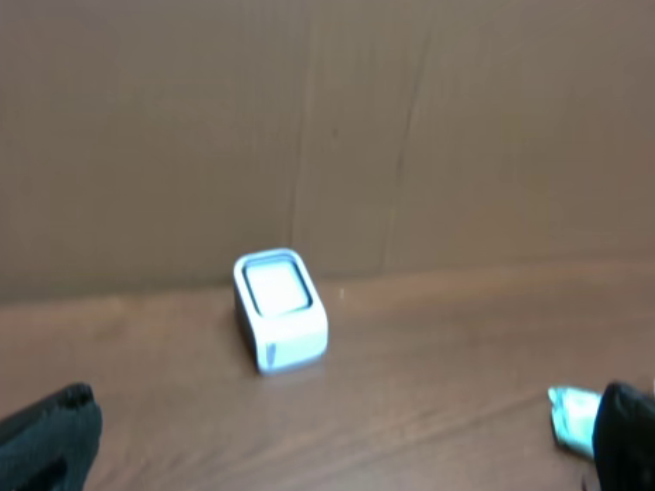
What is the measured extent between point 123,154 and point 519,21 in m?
0.50

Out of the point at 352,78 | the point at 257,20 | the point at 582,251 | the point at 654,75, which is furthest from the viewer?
the point at 582,251

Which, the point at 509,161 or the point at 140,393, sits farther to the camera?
the point at 509,161

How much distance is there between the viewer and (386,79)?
0.56 meters

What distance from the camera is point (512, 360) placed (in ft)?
1.95

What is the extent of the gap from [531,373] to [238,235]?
0.42 meters

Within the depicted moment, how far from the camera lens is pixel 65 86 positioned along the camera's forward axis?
47.8 centimetres

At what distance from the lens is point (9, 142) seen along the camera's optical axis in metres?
0.50

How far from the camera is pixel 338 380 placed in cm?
54.0

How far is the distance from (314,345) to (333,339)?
56 millimetres

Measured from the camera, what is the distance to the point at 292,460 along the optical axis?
449mm

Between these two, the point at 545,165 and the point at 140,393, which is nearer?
the point at 140,393

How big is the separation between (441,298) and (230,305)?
31.2cm

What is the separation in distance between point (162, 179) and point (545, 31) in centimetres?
51.2

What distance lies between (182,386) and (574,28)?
647mm

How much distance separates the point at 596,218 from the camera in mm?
788

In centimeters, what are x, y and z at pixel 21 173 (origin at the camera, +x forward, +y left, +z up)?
(51.7, 35.0, 8.2)

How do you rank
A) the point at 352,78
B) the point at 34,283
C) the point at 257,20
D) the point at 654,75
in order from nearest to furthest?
the point at 257,20 → the point at 352,78 → the point at 34,283 → the point at 654,75

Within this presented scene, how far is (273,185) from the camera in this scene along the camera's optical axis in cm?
60.0

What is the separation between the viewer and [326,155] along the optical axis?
59.4 cm

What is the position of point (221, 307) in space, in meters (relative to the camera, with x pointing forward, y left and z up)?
(0.625, 0.145, -0.085)

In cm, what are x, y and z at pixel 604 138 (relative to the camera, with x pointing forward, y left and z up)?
(69.5, -42.1, 16.2)
